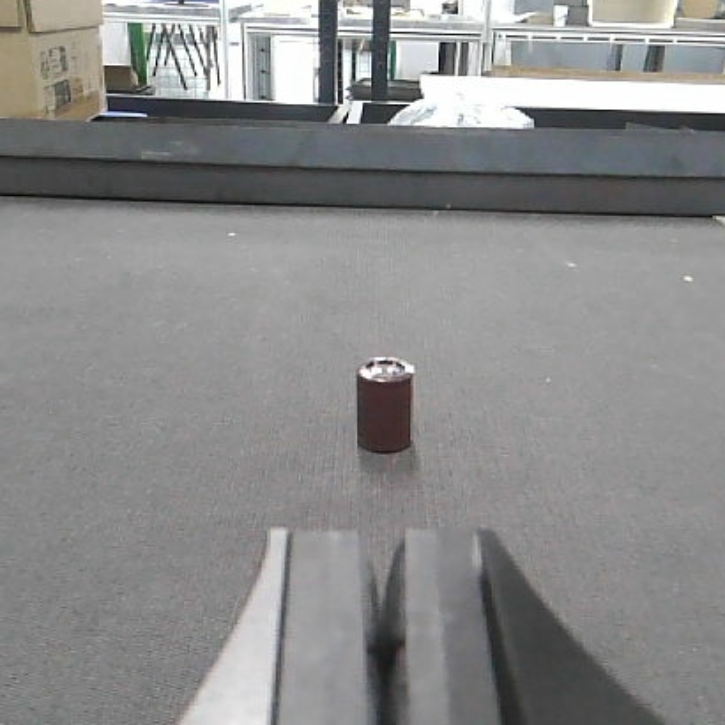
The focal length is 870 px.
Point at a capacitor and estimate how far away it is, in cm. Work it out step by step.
Position in the image: (386, 404)
Opposite edges: (382, 453), (386, 358)
Apparent size = sqrt((386 - 382)**2 + (453 - 358)**2) = 95 px
Real size ~ 4.9 cm
Depth = focal length * real size / apparent size = 870 * 4.9 / 95 = 44.9 cm
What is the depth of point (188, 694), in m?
0.319
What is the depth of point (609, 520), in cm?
40.0
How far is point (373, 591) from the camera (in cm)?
10.5
